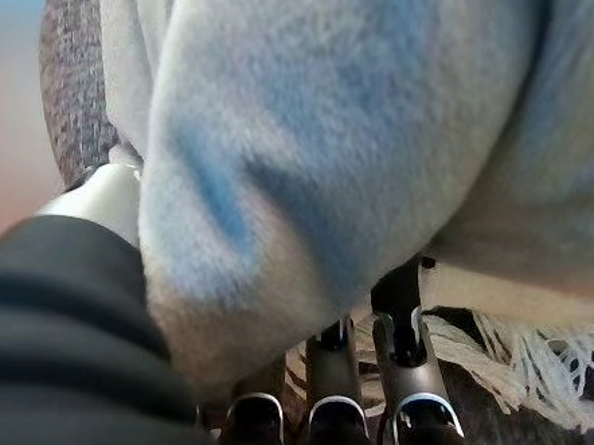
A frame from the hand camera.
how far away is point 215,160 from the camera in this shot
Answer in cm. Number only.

7.2

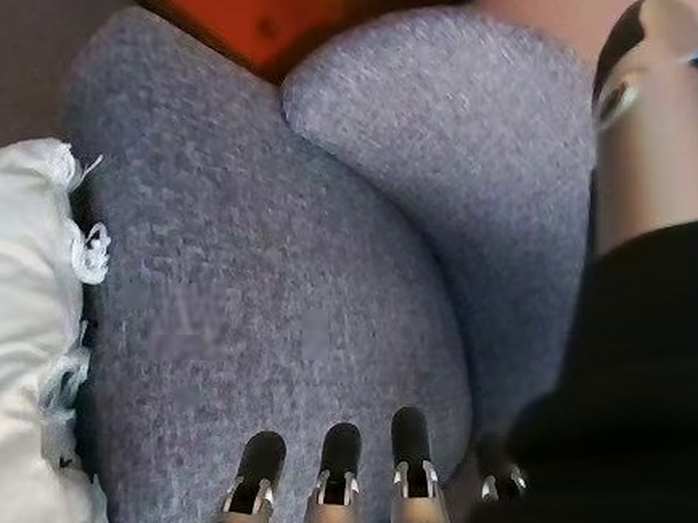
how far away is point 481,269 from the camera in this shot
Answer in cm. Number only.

85.9

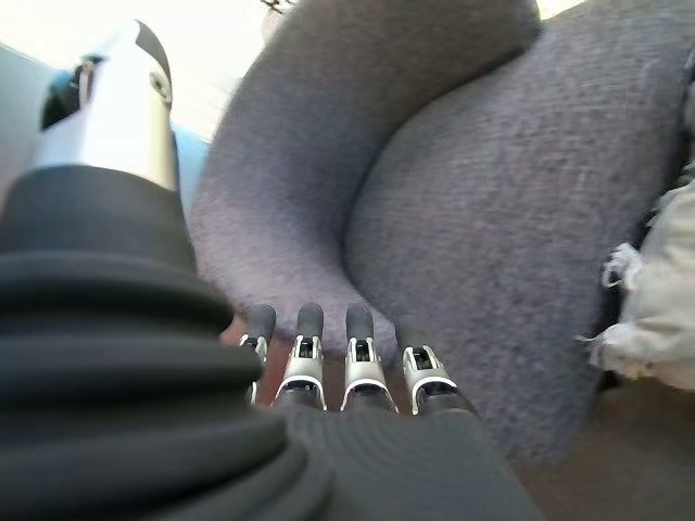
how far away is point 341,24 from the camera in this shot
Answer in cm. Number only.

70.2

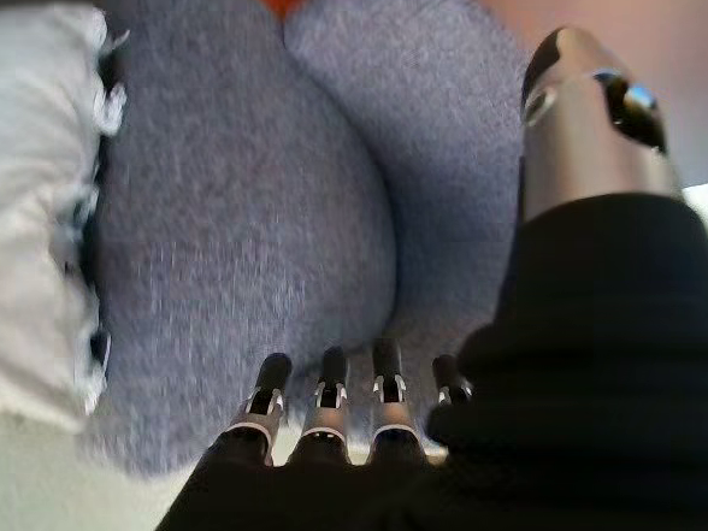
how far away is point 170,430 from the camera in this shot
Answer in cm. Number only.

36.5

